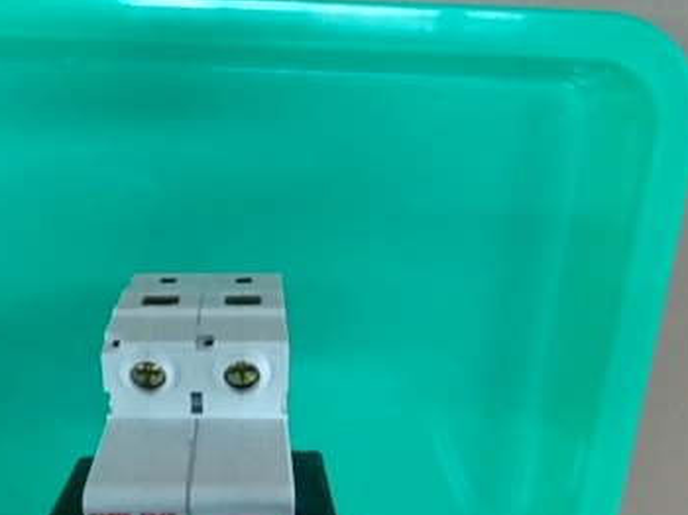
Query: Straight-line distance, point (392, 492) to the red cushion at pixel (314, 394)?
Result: I don't see a red cushion.
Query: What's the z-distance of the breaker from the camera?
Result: The camera is 136mm from the breaker.
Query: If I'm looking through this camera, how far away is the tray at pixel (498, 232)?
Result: Looks like 282mm.
